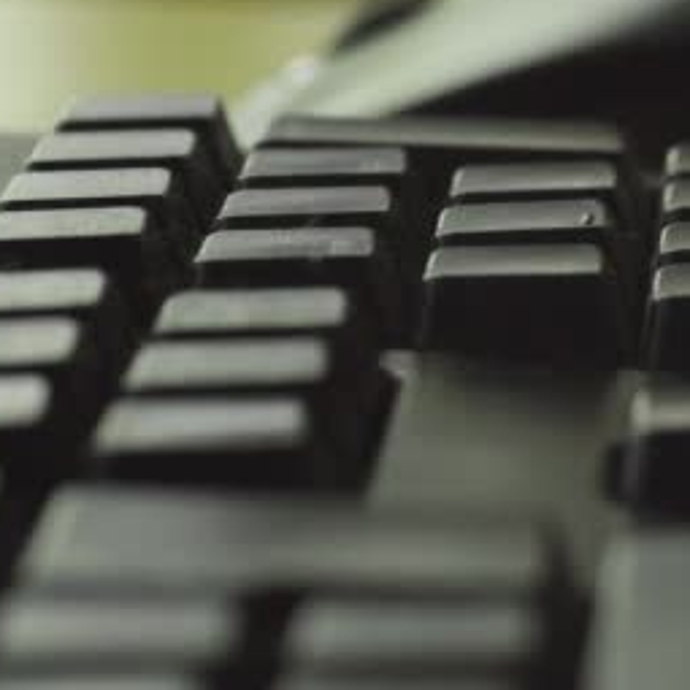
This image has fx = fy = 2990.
Relative to the camera, the keyboard key seen at (277, 545) sits at a depth of 226 mm.
Measured along its longest side, the keyboard key seen at (277, 545) is about 39 mm.
